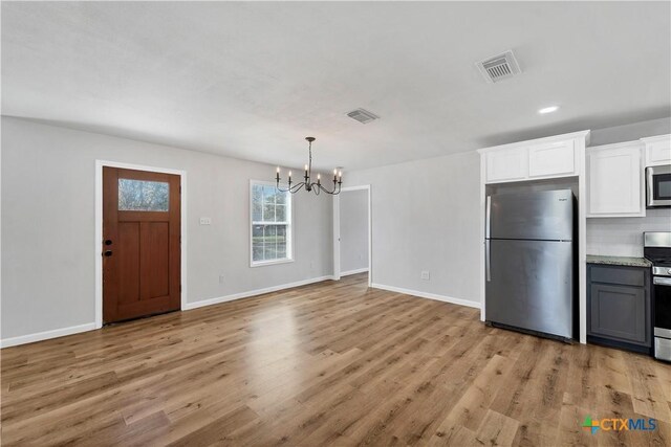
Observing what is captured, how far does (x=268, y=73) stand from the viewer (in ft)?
7.42

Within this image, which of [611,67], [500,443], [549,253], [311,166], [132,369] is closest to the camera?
[500,443]

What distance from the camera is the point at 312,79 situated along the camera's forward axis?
2.34 m

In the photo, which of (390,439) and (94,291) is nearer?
(390,439)

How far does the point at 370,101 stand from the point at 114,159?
355 cm

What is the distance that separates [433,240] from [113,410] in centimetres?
461

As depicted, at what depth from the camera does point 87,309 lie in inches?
143

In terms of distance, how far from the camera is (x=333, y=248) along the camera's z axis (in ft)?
22.7

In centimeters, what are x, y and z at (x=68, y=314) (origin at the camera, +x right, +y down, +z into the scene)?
(-330, 113, 350)

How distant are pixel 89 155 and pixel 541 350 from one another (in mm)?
5863

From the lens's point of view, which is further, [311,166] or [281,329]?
[311,166]

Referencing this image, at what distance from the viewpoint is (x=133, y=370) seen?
2.63 metres

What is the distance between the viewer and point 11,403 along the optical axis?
213 centimetres

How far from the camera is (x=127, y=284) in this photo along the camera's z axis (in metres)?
3.96

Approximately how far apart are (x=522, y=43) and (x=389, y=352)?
9.34ft

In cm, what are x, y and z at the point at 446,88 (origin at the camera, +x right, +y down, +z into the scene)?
(97, -119, 249)

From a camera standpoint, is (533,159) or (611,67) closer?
(611,67)

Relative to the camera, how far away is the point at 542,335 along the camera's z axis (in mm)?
3365

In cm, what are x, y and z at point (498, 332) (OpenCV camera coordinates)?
(202, 135, 351)

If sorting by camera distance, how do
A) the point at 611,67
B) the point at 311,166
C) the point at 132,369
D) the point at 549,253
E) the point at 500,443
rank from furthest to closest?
the point at 311,166
the point at 549,253
the point at 132,369
the point at 611,67
the point at 500,443

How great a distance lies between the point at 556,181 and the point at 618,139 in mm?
762

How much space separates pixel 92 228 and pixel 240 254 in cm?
212

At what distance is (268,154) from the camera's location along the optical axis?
4828 mm
